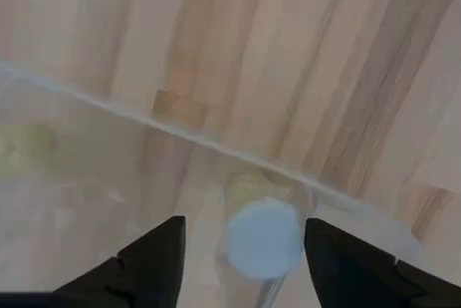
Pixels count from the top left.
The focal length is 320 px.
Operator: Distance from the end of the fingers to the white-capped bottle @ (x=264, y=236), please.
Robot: Approximately 0.006 m.
